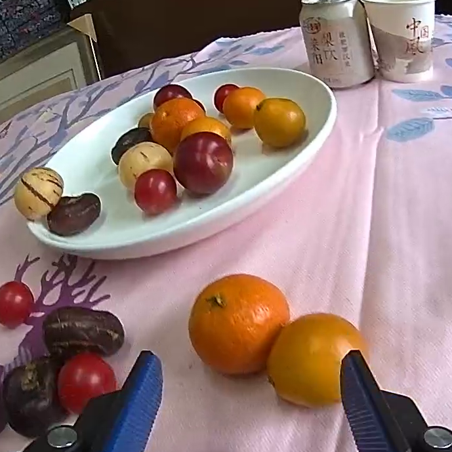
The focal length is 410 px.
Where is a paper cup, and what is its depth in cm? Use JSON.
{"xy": [401, 16], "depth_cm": 28.7}
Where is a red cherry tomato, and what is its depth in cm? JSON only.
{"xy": [84, 377], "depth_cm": 17.0}
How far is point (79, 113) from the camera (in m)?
0.521
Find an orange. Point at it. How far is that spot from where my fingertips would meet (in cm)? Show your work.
Where the fingertips would meet: at (256, 369), depth ≈ 12.9 cm
Orange: at (241, 312), depth ≈ 16.1 cm
Ahead = object depth − fingertip depth = 16.1 − 12.9 = 3.2 cm
Right of the fingertips ≈ -0.6 cm
Down from the fingertips ≈ -1.5 cm
Total distance = √(ahead² + right² + down²) = √(3.2² + (-0.6)² + (-1.5)²) = 3.6 cm
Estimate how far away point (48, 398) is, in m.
0.174
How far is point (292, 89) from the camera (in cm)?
32.9
